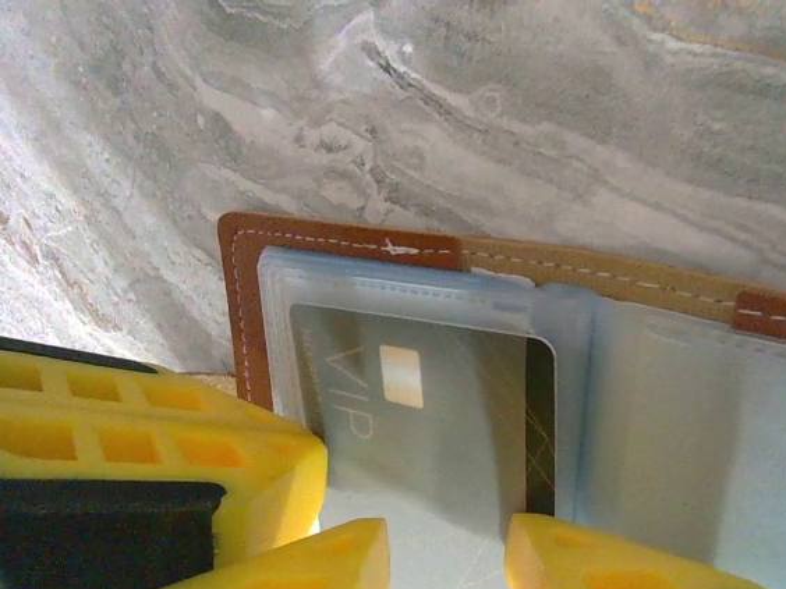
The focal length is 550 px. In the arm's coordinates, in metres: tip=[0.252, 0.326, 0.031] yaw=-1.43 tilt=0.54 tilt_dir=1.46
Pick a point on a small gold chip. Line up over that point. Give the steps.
Small gold chip: at (402, 376)
Spot straight below the gripper: (472, 518)
Gap right in the picture ≈ -0.012 m
Gap up in the picture ≈ 0.026 m
Picture right, in the arm's axes = (cos(yaw), sin(yaw)) = (cos(-1.43), sin(-1.43)) = (0.140, -0.990)
Picture up, in the arm's axes = (-sin(yaw), cos(yaw)) = (0.990, 0.140)
Move = gap right × picture right + gap up × picture up = -0.012 × (0.140, -0.990) + 0.026 × (0.990, 0.140) = (0.024, 0.016) m
Goal = tip + move = (0.252, 0.326) + (0.024, 0.016) = (0.276, 0.342) m
Length of the move = √(0.024² + 0.016²) = 0.029 m
Lined up before moving (within 0.02 m)? 0.029 ≥ 0.02, so no
